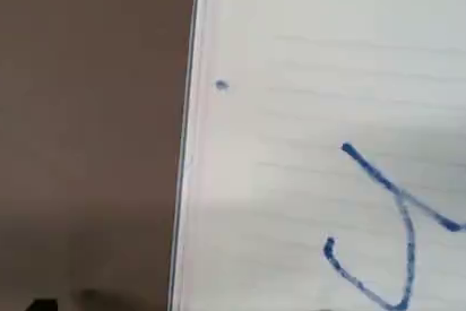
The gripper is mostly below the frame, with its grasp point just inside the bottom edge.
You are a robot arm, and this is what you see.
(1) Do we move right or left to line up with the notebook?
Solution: Right
